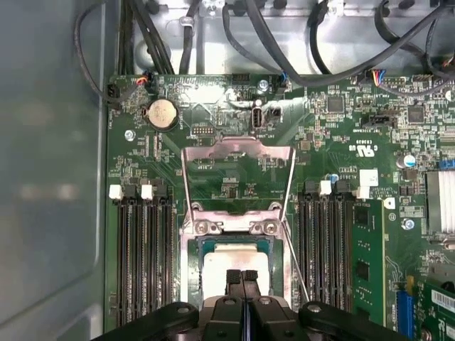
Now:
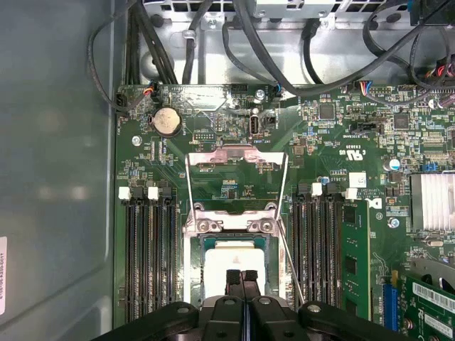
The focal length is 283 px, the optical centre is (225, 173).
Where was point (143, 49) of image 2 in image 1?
[138, 37]
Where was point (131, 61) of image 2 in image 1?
[124, 50]
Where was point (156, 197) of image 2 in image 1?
[150, 197]
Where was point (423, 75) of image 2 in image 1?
[439, 65]
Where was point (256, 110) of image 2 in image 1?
[259, 102]
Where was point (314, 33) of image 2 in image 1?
[322, 19]
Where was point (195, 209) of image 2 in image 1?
[192, 209]
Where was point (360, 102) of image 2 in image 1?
[371, 94]
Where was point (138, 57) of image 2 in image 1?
[133, 46]
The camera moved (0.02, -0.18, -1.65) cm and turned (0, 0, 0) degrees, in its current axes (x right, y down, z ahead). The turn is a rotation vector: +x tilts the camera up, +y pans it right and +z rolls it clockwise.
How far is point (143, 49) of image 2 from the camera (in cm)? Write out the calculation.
In image 1: (138, 37)
Lens distortion: small
With the camera's turn undone = (138, 37) rotated by (0, 0, 0) degrees = (138, 37)
Parallax in y = 37 - 49 = -12 px
Pixels from centre = 37 - 173 = -136 px
Depth = (focal length * move down - pixels from centre * move ahead) / parallax = (283 * (-0.18) - (-136) * (-1.65)) / (-12) = (-50.94 - 224.4) / (-12) = -275.34 / (-12) = 22.9 cm
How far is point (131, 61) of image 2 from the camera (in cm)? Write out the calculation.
In image 1: (124, 50)
Lens distortion: small
With the camera's turn undone = (124, 50) rotated by (0, 0, 0) degrees = (124, 50)
Parallax in y = 50 - 61 = -11 px
Pixels from centre = 50 - 173 = -123 px
Depth = (focal length * move down - pixels from centre * move ahead) / parallax = (283 * (-0.18) - (-123) * (-1.65)) / (-11) = (-50.94 - 202.95) / (-11) = -253.89 / (-11) = 23.1 cm
